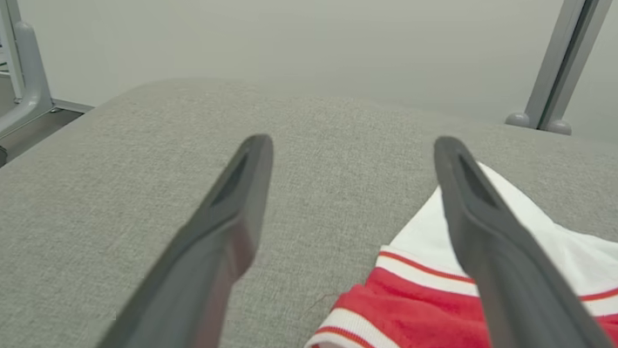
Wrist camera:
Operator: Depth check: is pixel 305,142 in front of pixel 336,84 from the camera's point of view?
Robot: yes
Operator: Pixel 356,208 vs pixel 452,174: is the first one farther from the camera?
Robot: yes
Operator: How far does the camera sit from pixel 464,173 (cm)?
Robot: 8.8
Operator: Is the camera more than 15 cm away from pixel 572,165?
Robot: yes
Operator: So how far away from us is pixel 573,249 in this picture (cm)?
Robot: 23.8
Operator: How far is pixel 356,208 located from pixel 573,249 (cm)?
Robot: 13.5
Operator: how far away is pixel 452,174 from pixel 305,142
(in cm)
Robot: 27.9
